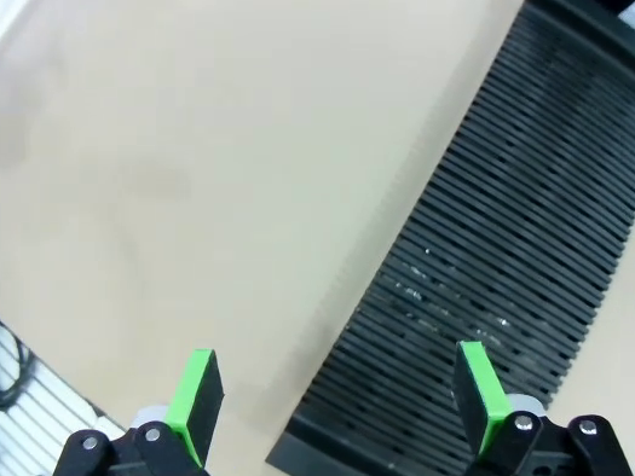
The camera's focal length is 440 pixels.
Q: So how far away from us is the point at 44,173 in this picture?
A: 14.6 inches.
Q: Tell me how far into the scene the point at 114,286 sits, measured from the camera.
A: 13.9 inches.
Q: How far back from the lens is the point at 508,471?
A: 3.0 inches.
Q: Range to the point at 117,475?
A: 3.2 inches.
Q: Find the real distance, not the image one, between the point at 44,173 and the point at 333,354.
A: 12.8 inches.
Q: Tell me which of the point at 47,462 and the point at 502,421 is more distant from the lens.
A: The point at 47,462.
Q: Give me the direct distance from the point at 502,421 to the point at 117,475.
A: 3.6 inches.
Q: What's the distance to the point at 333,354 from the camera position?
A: 12.3 inches.
